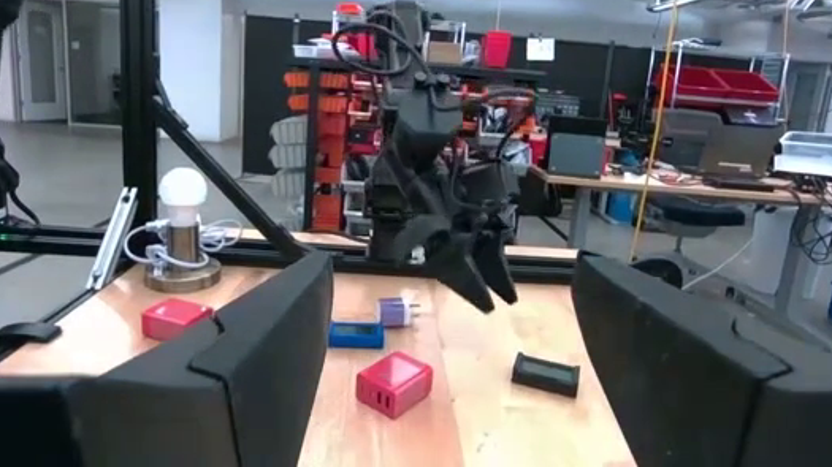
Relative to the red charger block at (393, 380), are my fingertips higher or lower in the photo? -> higher
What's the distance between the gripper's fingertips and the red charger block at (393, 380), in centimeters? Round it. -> 37cm
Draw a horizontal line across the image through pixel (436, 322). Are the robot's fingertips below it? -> no
